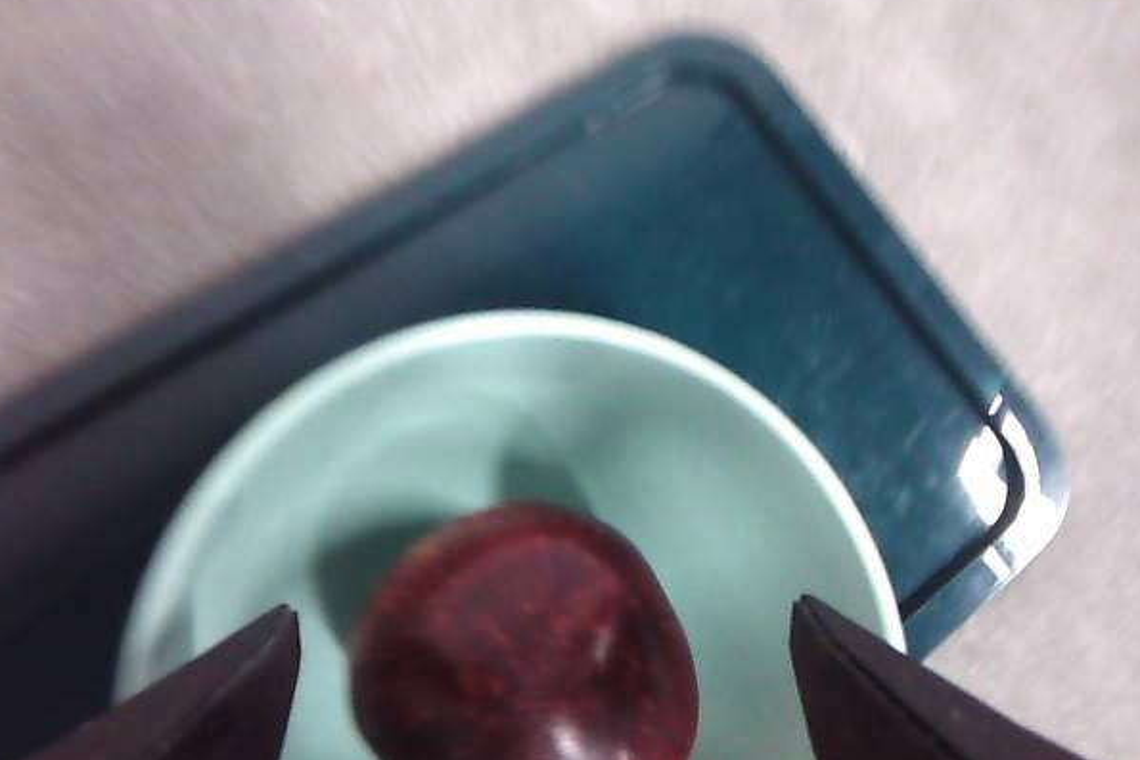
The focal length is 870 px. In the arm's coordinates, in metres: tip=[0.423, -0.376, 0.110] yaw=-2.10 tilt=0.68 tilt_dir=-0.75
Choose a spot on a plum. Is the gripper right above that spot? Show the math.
Plum: at (529, 680)
Where the gripper would land: (541, 631)
Error right in the picture ≈ -0.002 m
Error up in the picture ≈ -0.007 m
Picture right, in the arm's axes = (cos(yaw), sin(yaw)) = (cos(-2.10), sin(-2.10)) = (-0.505, -0.863)
Picture up, in the arm's axes = (-sin(yaw), cos(yaw)) = (0.863, -0.505)
Move = error right * picture right + error up * picture up = -0.002 * (-0.505, -0.863) + (-0.007) * (0.863, -0.505) = (-0.005, 0.005) m
Goal = tip + move = (0.423, -0.376) + (-0.005, 0.005) = (0.418, -0.371) m
Length of the move = sqrt((-0.005)^2 + 0.005^2) = 0.007 m
Lined up (within 0.02 m)? 0.007 < 0.02, so yes
